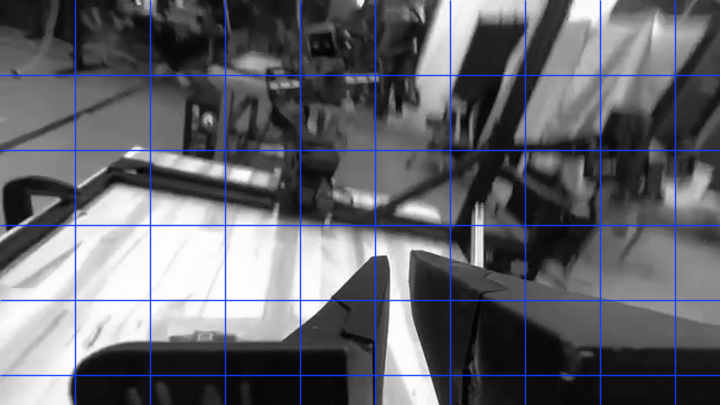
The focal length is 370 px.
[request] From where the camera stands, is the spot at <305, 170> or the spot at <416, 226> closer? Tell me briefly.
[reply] The spot at <305, 170> is nearer.
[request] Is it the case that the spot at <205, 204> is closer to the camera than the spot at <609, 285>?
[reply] Yes
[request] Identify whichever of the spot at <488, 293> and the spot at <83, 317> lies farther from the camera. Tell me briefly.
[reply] I think the spot at <83, 317>.
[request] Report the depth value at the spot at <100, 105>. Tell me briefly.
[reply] 279.5 cm or so.
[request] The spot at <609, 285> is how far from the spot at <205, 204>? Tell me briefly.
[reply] I'd say 257.3 cm.
